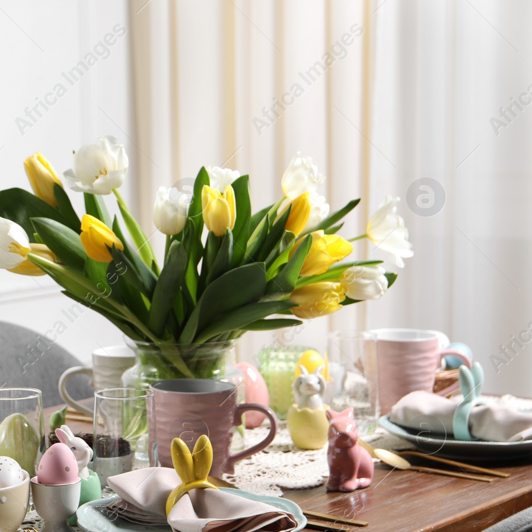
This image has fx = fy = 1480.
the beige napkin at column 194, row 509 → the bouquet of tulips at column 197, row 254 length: 14.4in
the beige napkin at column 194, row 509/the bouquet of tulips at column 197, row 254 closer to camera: the beige napkin
